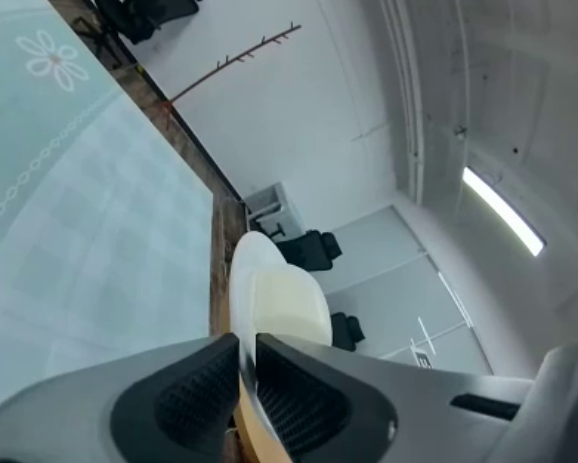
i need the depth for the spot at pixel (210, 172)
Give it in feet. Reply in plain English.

The camera's distance to the spot at pixel (210, 172) comes out to 8.8 feet.

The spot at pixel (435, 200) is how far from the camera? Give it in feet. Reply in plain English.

Along the camera's viewing axis, the spot at pixel (435, 200) is 11.2 feet out.

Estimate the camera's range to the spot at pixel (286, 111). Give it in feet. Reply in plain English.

The camera sees the spot at pixel (286, 111) at a depth of 8.2 feet.

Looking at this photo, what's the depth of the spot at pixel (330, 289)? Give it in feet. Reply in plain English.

The estimated depth of the spot at pixel (330, 289) from the camera is 10.5 feet.

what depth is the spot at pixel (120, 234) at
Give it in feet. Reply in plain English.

The depth at the spot at pixel (120, 234) is 0.9 feet.

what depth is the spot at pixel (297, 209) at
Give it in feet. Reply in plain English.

The depth of the spot at pixel (297, 209) is 11.9 feet.

